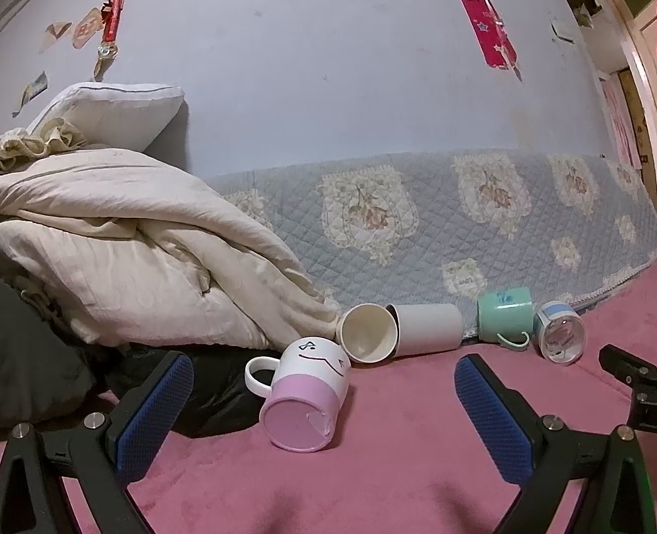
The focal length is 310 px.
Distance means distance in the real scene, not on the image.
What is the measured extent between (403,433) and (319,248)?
405mm

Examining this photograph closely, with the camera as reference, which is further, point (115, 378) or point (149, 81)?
point (149, 81)

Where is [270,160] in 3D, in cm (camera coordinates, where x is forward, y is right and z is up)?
(68.9, -13.5, 25.0)

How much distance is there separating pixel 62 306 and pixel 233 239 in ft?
0.797

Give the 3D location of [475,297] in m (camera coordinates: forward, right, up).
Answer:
(0.546, 0.280, -0.057)

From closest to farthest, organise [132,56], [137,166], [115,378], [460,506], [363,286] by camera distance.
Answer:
1. [460,506]
2. [115,378]
3. [137,166]
4. [363,286]
5. [132,56]

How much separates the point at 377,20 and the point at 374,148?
39.3cm

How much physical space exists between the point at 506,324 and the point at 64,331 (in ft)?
2.046

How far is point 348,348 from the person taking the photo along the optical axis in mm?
410

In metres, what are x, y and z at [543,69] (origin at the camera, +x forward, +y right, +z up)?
(0.648, 0.680, 0.613)

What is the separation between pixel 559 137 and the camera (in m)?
0.676

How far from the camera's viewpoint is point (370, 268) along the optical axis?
0.587 metres

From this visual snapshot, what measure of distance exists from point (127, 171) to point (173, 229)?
116mm

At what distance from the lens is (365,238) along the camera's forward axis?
59.7 cm

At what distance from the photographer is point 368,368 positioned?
40.7 cm

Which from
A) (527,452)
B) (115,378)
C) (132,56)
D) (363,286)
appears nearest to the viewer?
(527,452)

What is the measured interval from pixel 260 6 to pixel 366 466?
100.9 centimetres

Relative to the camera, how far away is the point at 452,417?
265 mm

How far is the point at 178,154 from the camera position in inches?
26.89

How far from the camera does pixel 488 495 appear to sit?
15.2 centimetres

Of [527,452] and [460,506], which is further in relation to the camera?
[460,506]

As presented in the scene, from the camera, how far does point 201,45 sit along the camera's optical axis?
0.642 meters

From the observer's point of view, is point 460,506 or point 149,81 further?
point 149,81
